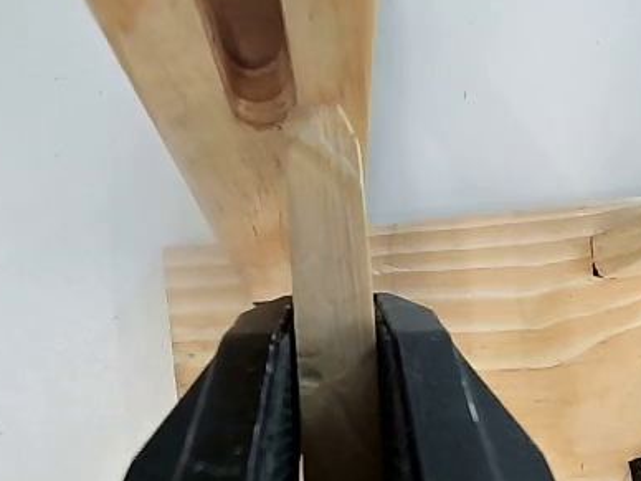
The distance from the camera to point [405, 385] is 6.3 cm.
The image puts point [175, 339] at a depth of 18.4 cm.
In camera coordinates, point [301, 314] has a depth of 7.8 cm.
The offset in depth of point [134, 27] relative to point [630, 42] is -15.7 cm.
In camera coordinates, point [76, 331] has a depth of 18.8 cm.
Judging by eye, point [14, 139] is 19.9 cm from the camera.
